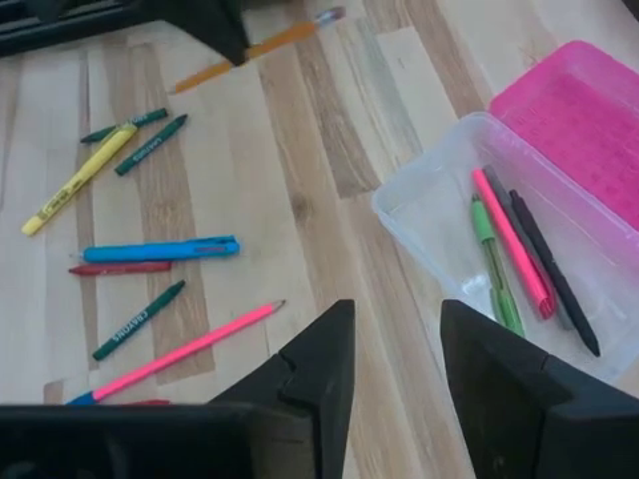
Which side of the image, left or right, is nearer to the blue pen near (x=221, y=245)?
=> Left
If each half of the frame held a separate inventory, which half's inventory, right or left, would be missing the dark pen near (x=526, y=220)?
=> Left
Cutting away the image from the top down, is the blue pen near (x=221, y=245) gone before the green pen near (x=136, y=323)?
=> Yes
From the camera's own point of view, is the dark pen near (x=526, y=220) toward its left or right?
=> Right
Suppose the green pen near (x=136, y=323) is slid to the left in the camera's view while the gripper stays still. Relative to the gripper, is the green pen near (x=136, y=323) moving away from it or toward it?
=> Away from it
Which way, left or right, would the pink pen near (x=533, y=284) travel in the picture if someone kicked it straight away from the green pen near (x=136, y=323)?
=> Right
